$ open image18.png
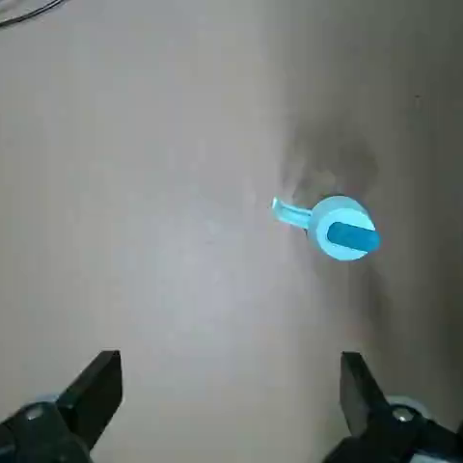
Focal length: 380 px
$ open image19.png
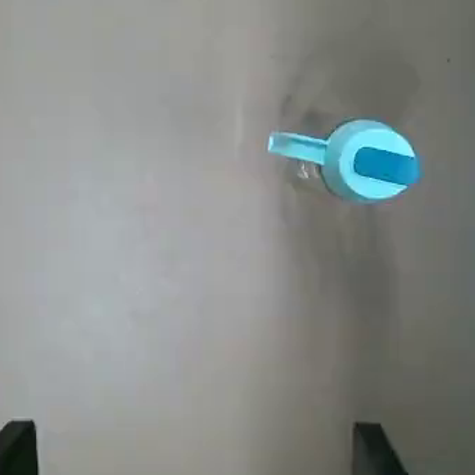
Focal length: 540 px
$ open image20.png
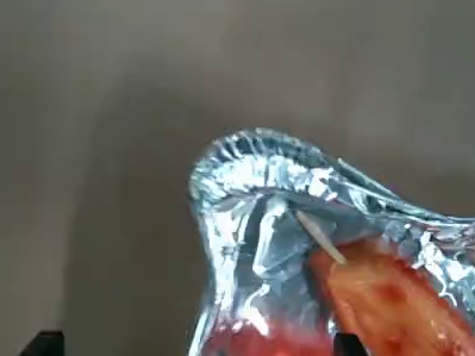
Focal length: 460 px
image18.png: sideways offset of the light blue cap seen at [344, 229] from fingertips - 95 millimeters to the right
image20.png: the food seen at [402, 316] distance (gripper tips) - 66 millimeters
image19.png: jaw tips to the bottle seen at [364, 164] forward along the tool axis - 264 millimeters
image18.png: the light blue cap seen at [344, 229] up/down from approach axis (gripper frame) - 31 millimeters up
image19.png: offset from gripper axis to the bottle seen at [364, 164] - 107 millimeters to the right, then 88 millimeters up
